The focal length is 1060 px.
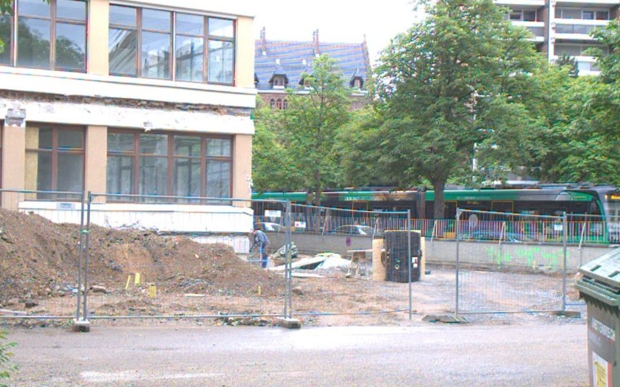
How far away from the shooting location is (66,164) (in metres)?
38.6

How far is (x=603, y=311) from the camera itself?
6500 mm

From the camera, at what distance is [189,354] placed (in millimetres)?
13072

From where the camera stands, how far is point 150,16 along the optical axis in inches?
1526

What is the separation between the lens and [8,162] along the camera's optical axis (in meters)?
34.5

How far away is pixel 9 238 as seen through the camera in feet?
74.7

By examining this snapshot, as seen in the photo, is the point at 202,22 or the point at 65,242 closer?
the point at 65,242

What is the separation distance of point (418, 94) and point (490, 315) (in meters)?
28.3

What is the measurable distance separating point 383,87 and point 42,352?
37547mm

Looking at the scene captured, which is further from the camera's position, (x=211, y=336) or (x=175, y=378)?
(x=211, y=336)

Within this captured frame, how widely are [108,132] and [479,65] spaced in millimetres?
19694

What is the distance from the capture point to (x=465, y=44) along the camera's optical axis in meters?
49.0

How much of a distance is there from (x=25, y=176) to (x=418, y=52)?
67.4 ft

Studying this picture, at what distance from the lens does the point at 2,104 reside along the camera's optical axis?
34.4m

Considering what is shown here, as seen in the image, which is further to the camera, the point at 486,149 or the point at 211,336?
the point at 486,149

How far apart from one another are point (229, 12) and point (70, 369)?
1135 inches

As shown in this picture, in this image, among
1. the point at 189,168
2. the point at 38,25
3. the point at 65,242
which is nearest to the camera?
the point at 65,242

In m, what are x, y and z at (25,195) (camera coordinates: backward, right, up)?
(-34.95, -9.51, -0.05)

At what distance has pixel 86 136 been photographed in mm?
36141

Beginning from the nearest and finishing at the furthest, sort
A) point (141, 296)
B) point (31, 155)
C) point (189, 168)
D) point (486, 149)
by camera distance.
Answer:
point (141, 296), point (31, 155), point (189, 168), point (486, 149)

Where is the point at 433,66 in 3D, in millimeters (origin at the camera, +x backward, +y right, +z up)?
(-49375, 5695, 5617)

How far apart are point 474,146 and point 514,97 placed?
10.7 feet

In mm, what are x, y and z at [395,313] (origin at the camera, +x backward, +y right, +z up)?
(-20340, 1630, -2197)
